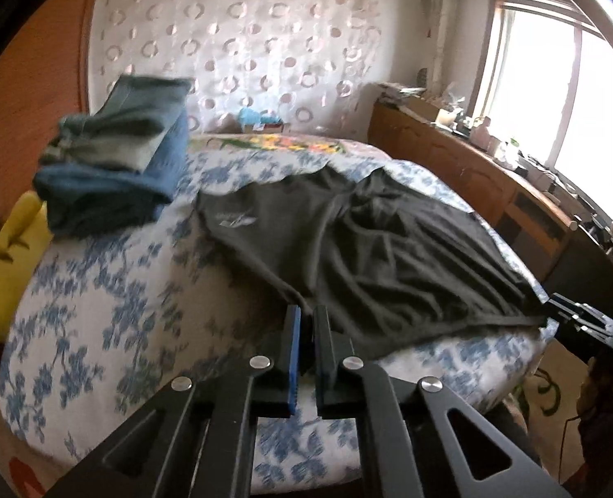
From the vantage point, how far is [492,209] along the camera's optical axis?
1.115 m

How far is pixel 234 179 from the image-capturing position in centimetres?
33.0

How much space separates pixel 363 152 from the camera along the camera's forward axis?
1.337 meters

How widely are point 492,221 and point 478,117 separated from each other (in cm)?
89.6

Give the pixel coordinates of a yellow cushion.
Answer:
(14,255)

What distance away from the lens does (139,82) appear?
0.258 m

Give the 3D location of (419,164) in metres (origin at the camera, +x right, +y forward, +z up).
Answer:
(0.791, 1.592, 0.591)

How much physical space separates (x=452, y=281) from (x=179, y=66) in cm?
198.6

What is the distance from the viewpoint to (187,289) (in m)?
0.185

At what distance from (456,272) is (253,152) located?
0.364m

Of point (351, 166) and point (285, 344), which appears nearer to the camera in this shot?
point (285, 344)

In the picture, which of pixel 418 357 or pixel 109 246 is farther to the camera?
pixel 109 246

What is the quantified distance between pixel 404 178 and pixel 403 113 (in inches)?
62.82

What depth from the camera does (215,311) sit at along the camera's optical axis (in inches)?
6.88

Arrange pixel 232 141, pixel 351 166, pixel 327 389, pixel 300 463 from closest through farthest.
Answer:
1. pixel 327 389
2. pixel 300 463
3. pixel 351 166
4. pixel 232 141

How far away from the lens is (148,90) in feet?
0.854

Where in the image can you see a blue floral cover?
(108, 284)

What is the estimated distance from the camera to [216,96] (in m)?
1.540

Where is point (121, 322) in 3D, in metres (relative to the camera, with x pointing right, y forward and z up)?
(-0.138, 0.147, -0.054)
